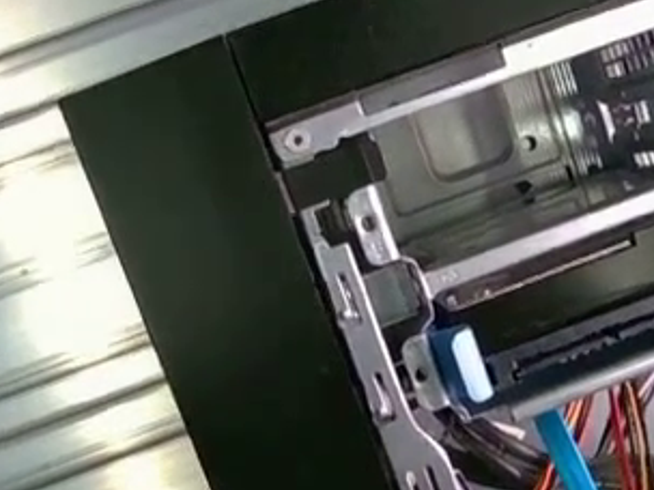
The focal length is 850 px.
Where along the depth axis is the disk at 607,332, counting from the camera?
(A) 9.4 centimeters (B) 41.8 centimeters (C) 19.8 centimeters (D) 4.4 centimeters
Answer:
C
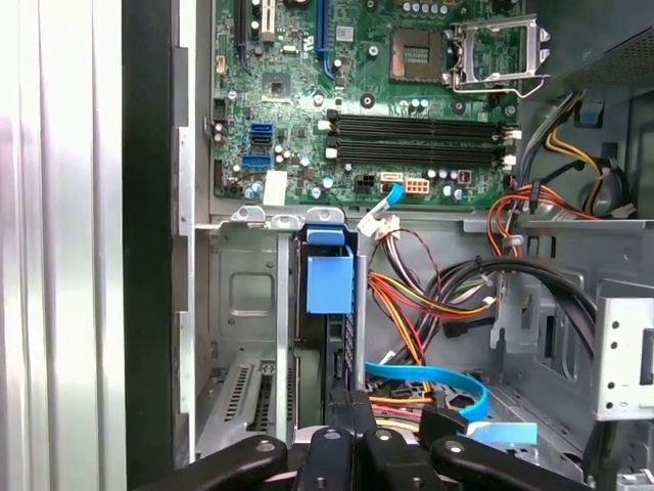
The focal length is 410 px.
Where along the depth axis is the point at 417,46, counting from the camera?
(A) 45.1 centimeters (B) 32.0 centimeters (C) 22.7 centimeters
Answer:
B
